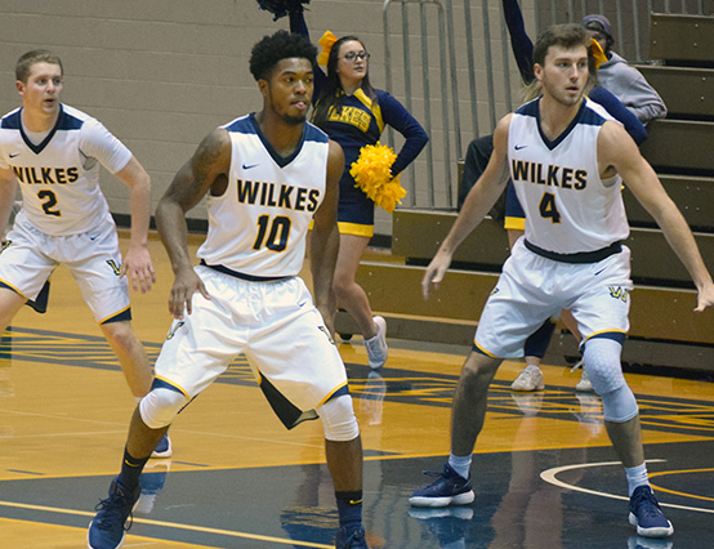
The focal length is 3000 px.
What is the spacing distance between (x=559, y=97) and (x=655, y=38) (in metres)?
11.1

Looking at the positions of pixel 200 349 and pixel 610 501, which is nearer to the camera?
pixel 200 349

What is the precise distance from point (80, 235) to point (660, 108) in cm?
777

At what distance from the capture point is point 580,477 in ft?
45.0

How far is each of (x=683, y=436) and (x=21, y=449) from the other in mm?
4015

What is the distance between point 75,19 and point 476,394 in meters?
22.5

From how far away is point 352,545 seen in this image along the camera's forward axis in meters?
9.90

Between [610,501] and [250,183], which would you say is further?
[610,501]

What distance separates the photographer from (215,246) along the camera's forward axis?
10516 millimetres

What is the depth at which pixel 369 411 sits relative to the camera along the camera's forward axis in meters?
16.7

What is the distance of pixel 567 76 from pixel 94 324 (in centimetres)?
1140

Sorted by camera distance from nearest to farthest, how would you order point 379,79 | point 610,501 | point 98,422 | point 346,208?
point 610,501, point 98,422, point 346,208, point 379,79

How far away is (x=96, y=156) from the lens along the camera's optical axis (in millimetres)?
13796

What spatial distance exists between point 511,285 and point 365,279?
10.5 metres

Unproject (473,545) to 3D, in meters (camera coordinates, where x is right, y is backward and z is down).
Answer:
(0.43, -10.98, 0.99)

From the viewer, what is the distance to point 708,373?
20842 mm

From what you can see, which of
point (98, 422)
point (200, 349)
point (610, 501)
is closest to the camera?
point (200, 349)

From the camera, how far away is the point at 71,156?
1375 cm

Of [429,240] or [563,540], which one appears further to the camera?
[429,240]

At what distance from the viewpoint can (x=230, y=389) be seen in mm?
17961

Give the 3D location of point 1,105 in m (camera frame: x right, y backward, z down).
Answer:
(-4.16, -35.08, -1.99)

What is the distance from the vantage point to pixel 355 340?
22.9 meters

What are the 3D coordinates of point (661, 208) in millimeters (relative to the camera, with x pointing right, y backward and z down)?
(1171, -11529, -255)
